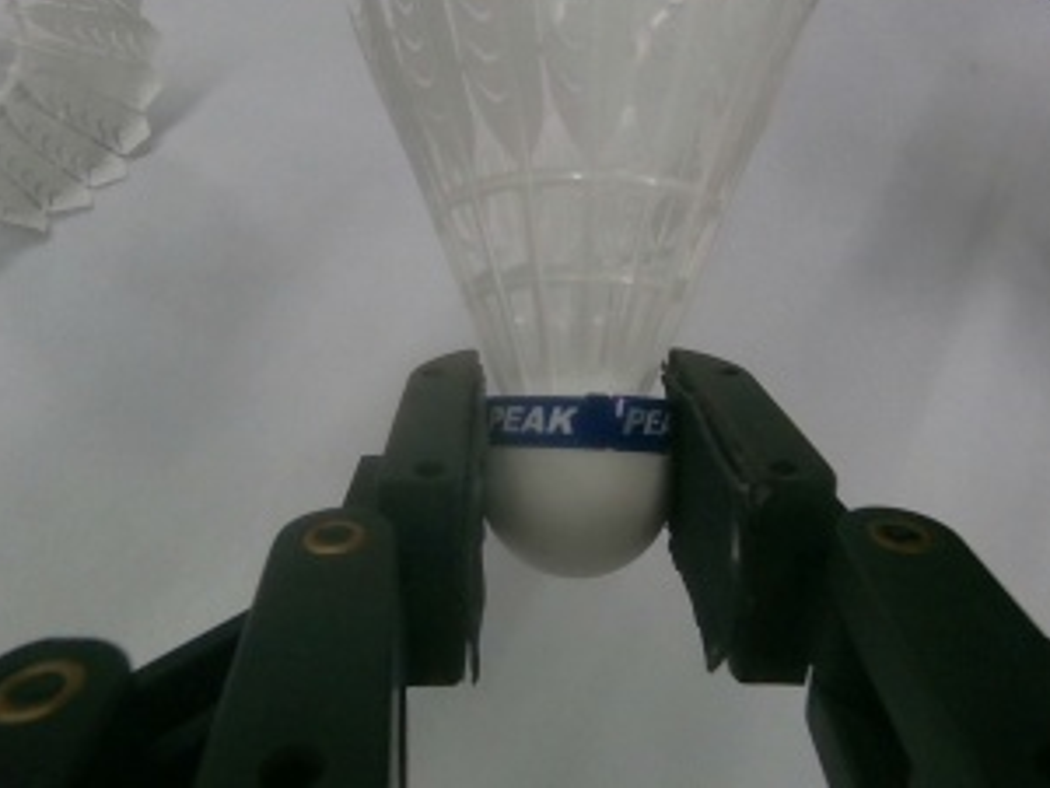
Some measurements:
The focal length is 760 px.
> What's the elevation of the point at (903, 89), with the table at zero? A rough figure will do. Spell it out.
zero centimetres
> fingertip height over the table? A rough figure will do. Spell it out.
eight centimetres
